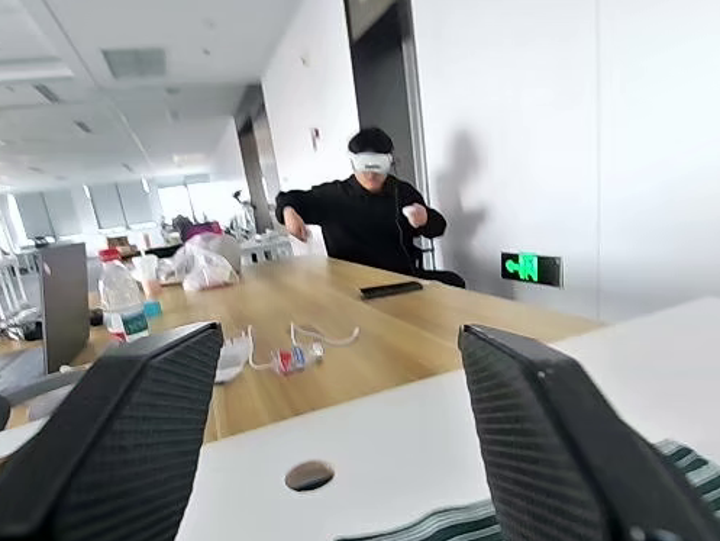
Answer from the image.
The spot at pixel (199, 398) lies at roughly 8.5 centimetres from the camera.
In the comparison between the spot at pixel (184, 332) and the spot at pixel (329, 396), the closer to the camera is the spot at pixel (184, 332).
Seen from the camera, the spot at pixel (494, 432) lies at a depth of 7.8 centimetres.
